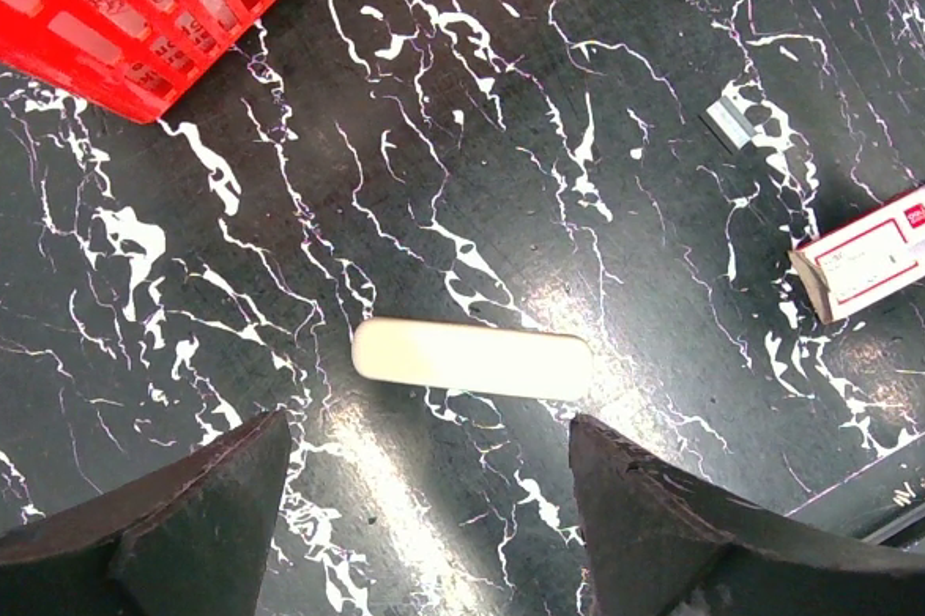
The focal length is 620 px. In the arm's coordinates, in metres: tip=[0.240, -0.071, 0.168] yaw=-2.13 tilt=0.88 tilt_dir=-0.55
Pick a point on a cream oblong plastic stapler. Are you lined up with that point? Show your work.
Cream oblong plastic stapler: at (470, 358)
Where the gripper would land, going straight down: (430, 389)
Offset right in the image ~ 0.017 m
Offset up in the image ~ 0.016 m
Image right, in the arm's axes = (cos(yaw), sin(yaw)) = (cos(-2.13), sin(-2.13)) = (-0.531, -0.848)
Image up, in the arm's axes = (-sin(yaw), cos(yaw)) = (0.848, -0.531)
Move = offset right * image right + offset up * image up = 0.017 * (-0.531, -0.848) + 0.016 * (0.848, -0.531) = (0.005, -0.023) m
Target = tip + move = (0.240, -0.071) + (0.005, -0.023) = (0.245, -0.094) m
Length of the move = sqrt(0.005**2 + (-0.023)**2) = 0.024 m
Lined up (within 0.02 m)? 0.024 >= 0.02, so no
